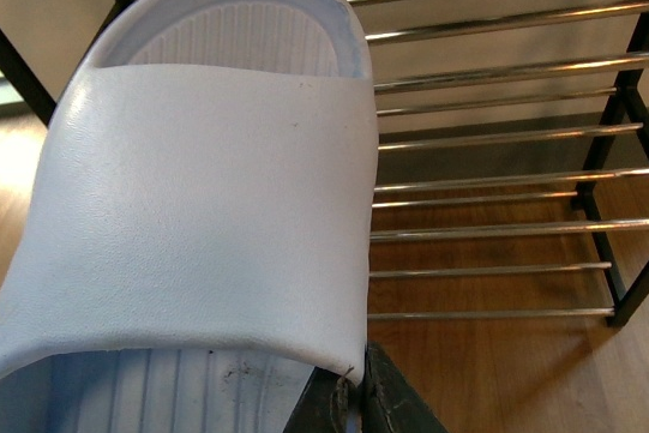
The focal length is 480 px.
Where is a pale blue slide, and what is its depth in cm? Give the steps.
Location: (208, 197)
Edge pixels: (22, 240), (367, 260)
Apparent size = sqrt((367 - 22)^2 + (260 - 240)^2) = 346 px
True size ≈ 6.9 cm
Depth = focal length * true size / apparent size = 480 * 6.9 / 346 = 9.6 cm
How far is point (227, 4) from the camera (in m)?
0.144
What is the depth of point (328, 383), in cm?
7.9
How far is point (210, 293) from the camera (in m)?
0.081
